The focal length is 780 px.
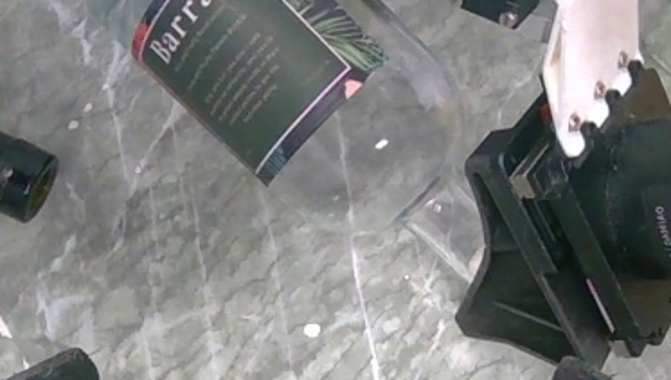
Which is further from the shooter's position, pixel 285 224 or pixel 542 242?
pixel 285 224

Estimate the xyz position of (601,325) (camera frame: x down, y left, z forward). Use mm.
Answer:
(50, -99, 283)

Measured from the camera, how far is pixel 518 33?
1.450ft

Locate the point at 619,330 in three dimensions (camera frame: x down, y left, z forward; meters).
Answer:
(0.050, -0.101, 0.270)

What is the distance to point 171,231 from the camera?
1.188ft

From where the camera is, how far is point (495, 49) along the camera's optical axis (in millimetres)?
436

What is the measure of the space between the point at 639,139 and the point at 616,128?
0.010m

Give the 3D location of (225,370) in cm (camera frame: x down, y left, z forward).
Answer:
(8.3, 5.0, 35.0)

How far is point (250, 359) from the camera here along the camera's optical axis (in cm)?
35.4

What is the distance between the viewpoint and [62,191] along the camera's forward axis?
35.5 cm

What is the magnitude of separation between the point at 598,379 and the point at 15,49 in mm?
324

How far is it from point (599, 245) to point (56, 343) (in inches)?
9.02

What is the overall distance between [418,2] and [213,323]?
0.205 meters

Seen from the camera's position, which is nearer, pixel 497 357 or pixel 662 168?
pixel 662 168

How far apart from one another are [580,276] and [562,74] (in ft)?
0.249

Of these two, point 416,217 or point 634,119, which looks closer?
point 634,119

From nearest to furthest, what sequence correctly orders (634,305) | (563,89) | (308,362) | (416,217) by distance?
(563,89) < (634,305) < (308,362) < (416,217)

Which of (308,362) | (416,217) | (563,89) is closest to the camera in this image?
(563,89)

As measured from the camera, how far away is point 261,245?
371 millimetres

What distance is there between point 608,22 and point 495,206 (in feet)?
0.227

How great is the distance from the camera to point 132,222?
0.359 metres

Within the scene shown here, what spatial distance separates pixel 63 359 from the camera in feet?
0.434

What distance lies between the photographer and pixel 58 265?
0.345 meters
